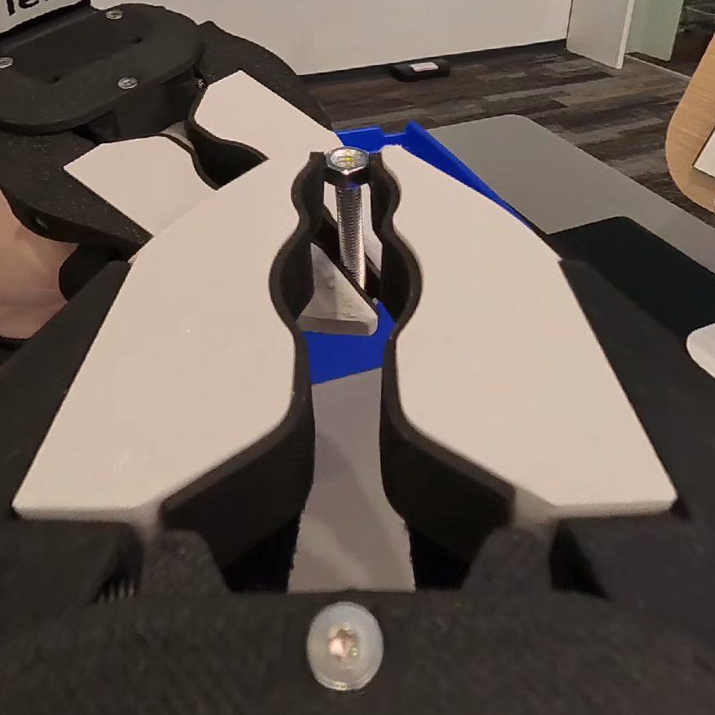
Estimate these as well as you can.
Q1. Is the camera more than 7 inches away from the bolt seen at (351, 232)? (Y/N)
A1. N

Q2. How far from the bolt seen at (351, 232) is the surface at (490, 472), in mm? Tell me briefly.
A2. The surface at (490, 472) and the bolt seen at (351, 232) are 87 millimeters apart.

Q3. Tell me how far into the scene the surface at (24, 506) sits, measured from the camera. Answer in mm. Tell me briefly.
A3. The distance between the lens and the surface at (24, 506) is 70 millimeters.

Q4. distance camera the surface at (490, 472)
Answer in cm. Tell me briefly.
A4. In this image, the depth of the surface at (490, 472) is roughly 7.2 centimeters.

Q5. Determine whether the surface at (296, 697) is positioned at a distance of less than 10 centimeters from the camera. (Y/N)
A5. Y

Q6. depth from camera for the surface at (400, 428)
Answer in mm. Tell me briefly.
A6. Along the camera's viewing axis, the surface at (400, 428) is 76 millimeters out.

